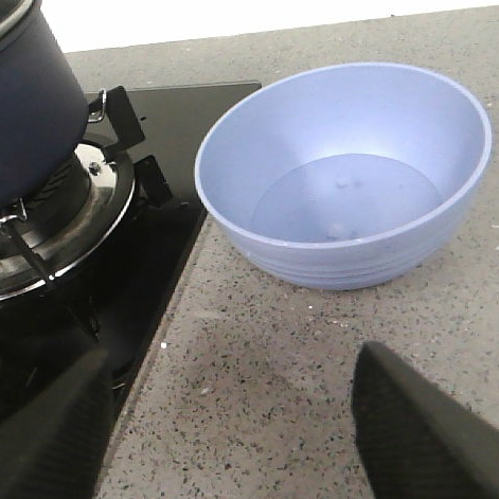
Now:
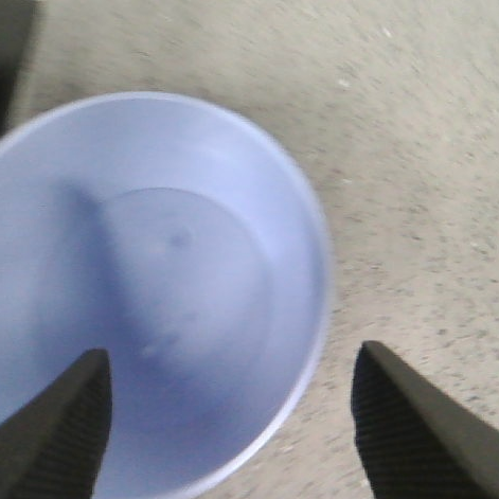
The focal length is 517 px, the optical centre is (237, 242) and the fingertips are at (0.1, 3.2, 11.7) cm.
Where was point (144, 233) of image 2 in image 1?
[327, 177]
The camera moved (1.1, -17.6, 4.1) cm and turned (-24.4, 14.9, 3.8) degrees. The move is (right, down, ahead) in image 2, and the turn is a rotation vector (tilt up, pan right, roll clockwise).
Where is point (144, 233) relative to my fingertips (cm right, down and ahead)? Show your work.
In image 1: (327, 177)
Lens distortion: small
Corrected for the turn = (327, 177) rotated by (24.4, -14.9, -3.8) degrees = (180, -77)
Shift in y = -77 − 233 = -310 px
Pixels from centre = -77 − 242 = -319 px
Depth = (focal length × move down − pixels from centre × move ahead) ÷ shift = (517 × (-17.6) − (-319) × 4.1) ÷ (-310) = (-9099.2 − (-1307.9)) ÷ (-310) = -7791.3 ÷ (-310) = 25.1 cm
Right of the camera = (x − centre x) × depth ÷ focal length = (144 − 237) × 25.1 ÷ 517 = -4.5 cm
Down from the camera = (y − centre y) × depth ÷ focal length = (233 − 242) × 25.1 ÷ 517 = -0.4 cm
From the fingertips = (right, down, depth) − fingertips = (-4.5, -0.4, 25.1) − (0.1, 3.2, 11.7) = (-4.6, -3.6, 13.4) cm
Between the fingers? no
